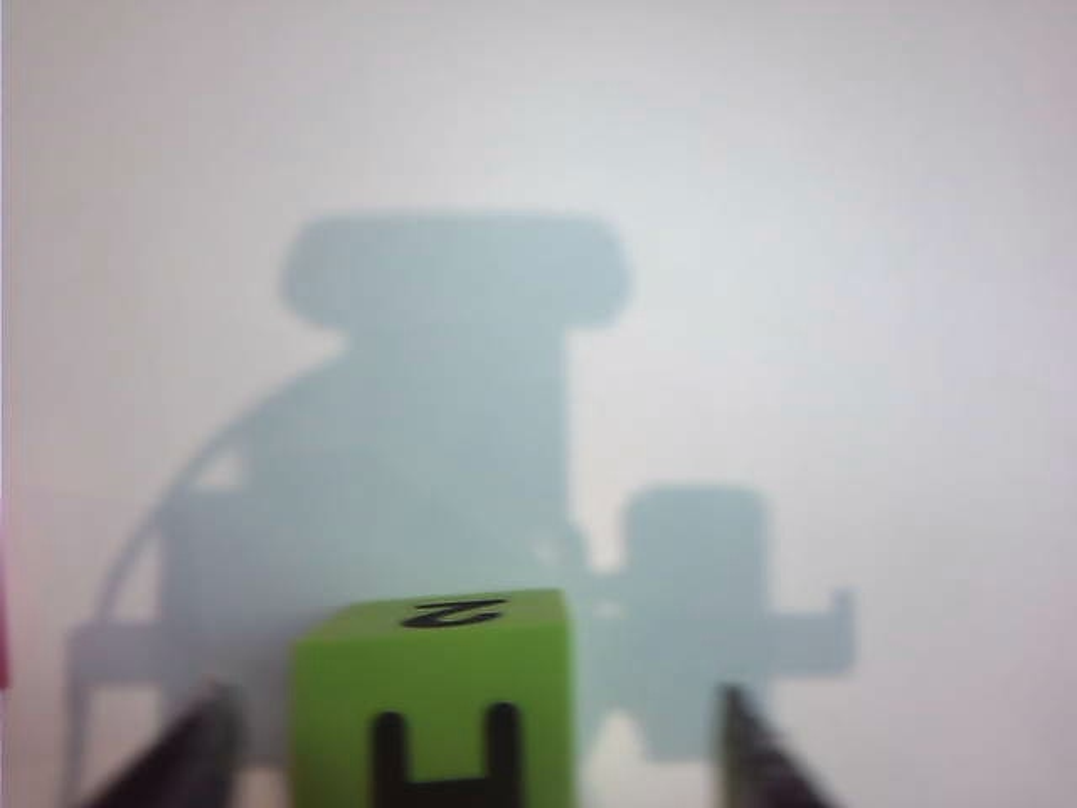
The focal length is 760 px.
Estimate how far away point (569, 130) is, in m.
0.199
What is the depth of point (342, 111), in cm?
19.8
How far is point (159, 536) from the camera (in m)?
0.186
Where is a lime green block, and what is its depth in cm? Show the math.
Pixel: (435, 660)
Edge pixels: (291, 699), (569, 699)
Size in pixels = 569 - 291 = 278 px
True size: about 4.9 cm
Depth = focal length * true size / size in pixels = 760 * 4.9 / 278 = 13.4 cm
